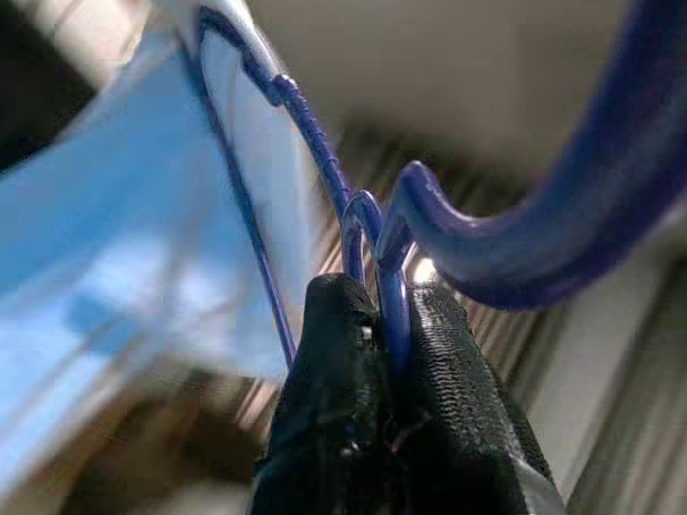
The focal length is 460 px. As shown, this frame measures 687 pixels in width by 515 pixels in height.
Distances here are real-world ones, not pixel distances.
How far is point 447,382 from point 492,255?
0.060ft

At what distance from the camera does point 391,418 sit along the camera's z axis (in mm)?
64

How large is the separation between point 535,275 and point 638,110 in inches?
0.80

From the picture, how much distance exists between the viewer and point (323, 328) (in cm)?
6.9

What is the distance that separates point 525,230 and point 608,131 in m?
0.01

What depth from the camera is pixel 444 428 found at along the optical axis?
0.06 meters

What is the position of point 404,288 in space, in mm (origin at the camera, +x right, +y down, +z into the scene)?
(10, 5, 75)

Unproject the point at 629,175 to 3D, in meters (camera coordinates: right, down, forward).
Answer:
(0.028, -0.008, 0.045)

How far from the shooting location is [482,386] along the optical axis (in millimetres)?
62

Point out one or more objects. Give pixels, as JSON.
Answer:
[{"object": "blue wire hanger", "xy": [516, 230]}]

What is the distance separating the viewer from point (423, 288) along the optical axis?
0.08m

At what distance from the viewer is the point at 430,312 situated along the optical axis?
0.07 m

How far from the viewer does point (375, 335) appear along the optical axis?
0.225 ft

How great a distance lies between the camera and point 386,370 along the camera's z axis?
6.6 cm

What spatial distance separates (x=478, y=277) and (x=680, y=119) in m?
0.03
